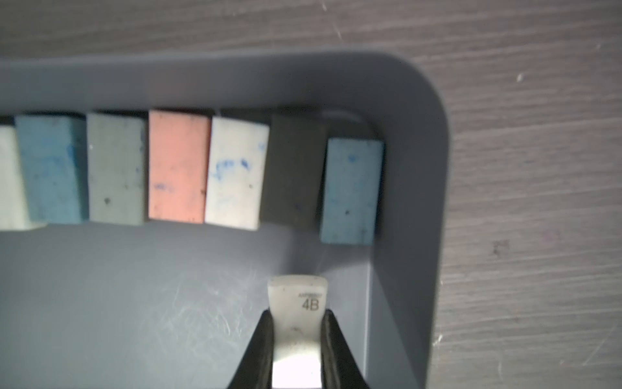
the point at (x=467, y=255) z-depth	114 mm.
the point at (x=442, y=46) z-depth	97 mm.
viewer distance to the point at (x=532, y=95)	100 mm.
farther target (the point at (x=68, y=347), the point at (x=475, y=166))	The point at (x=68, y=347).
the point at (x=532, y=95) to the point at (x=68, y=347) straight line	275 mm.
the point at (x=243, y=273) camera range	116 mm.
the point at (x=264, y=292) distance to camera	117 mm.
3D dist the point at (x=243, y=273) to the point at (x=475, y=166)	127 mm.
